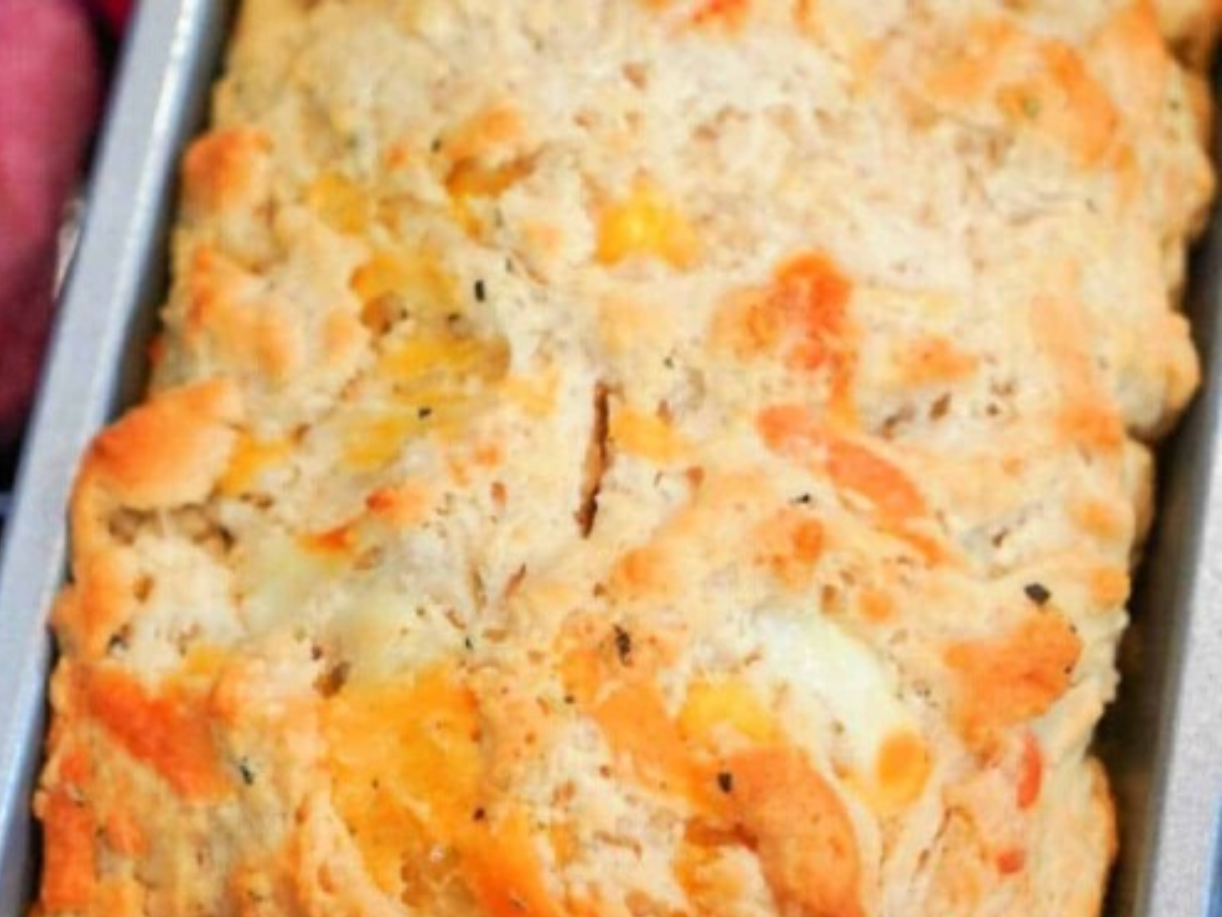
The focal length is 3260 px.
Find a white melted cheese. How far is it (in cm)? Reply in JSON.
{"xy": [831, 682], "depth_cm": 31.6}
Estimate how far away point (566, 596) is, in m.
0.318
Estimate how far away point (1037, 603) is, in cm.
32.0
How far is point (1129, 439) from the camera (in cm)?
33.8
